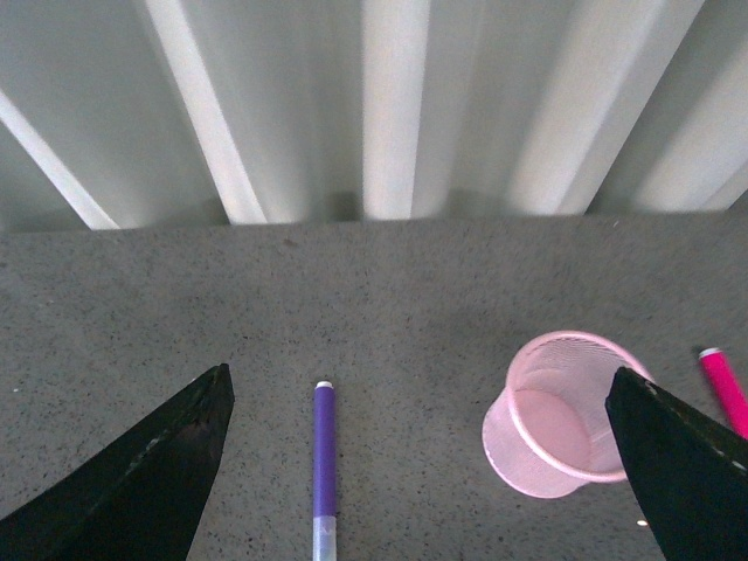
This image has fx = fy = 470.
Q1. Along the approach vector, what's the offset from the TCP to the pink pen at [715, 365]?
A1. That'd be 217 mm.

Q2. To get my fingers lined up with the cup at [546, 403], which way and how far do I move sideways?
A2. Close to 119 mm to the right.

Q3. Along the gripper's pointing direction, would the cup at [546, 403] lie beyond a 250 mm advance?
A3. no

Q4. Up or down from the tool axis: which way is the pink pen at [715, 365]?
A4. The gripper should go down.

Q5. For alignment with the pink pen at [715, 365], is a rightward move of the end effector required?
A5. yes

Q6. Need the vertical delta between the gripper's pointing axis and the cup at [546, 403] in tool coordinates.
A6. The cup at [546, 403] is 177 mm down.

